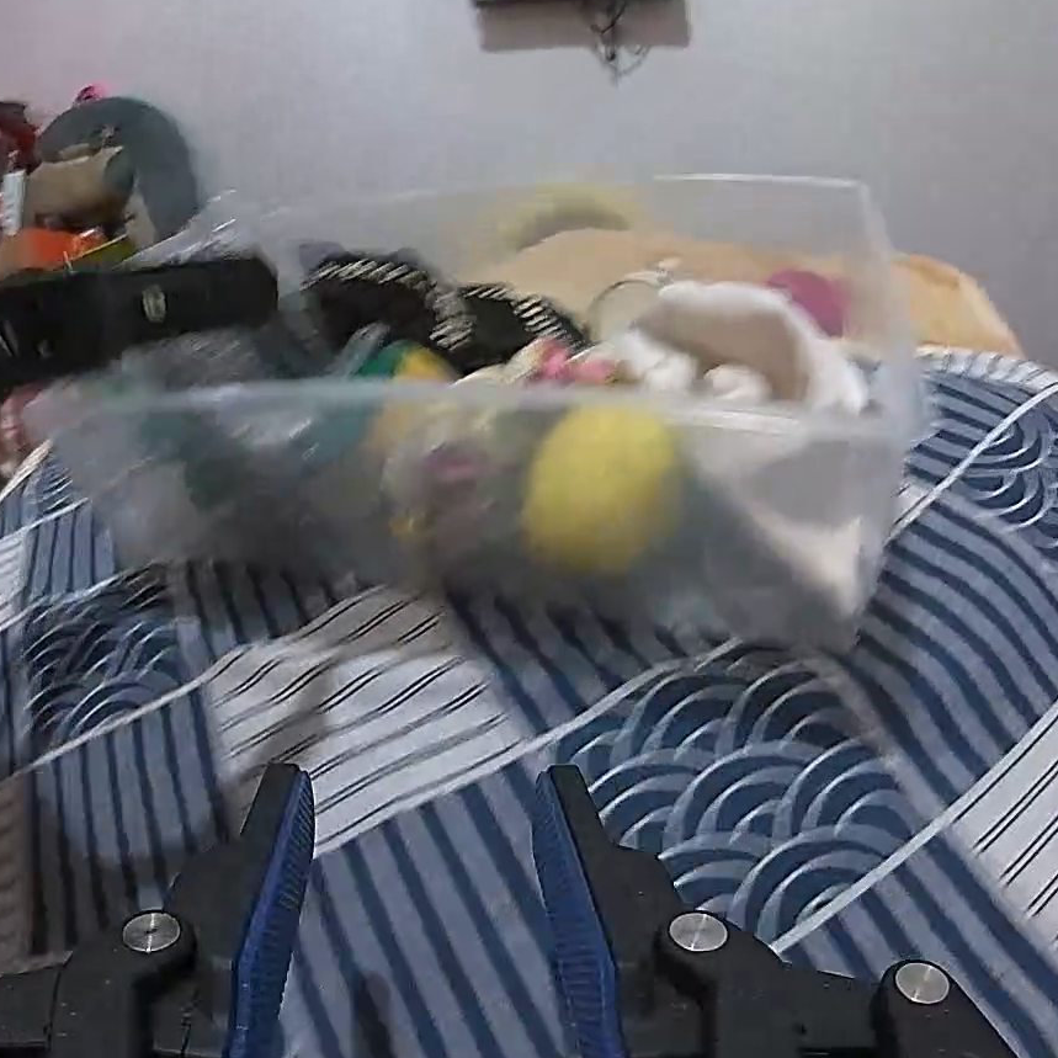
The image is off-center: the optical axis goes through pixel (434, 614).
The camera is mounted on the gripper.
**Question:** Where in 3D space is the yellow felt ball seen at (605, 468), relative to the camera? Use the camera axes x right, y up, z forward and give the answer in centimetres.
**Answer:** 4.2, 3.1, 16.4

